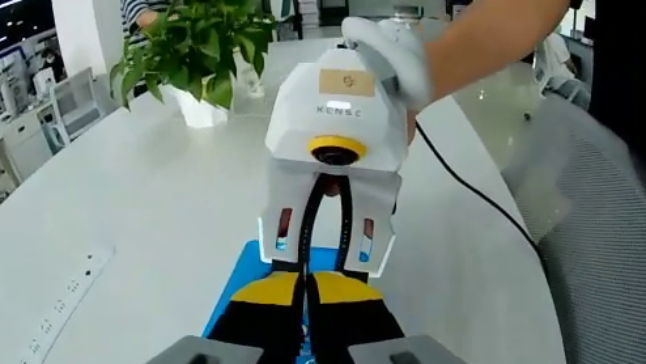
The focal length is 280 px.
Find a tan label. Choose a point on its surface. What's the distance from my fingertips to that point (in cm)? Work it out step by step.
Where the fingertips would meet: at (311, 276), depth ≈ 11.6 cm
Tan label: at (347, 81), depth ≈ 12.0 cm
Forward = object depth - fingertip depth = 12.0 - 11.6 = 0.4 cm
Right of the fingertips ≈ 1.6 cm
Down from the fingertips ≈ -8.8 cm
Distance = sqrt(forward^2 + right^2 + down^2) = sqrt(0.4^2 + 1.6^2 + (-8.8)^2) = 9.0 cm
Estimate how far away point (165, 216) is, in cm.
38.0
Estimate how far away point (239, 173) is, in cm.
46.5
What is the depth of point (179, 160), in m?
0.526
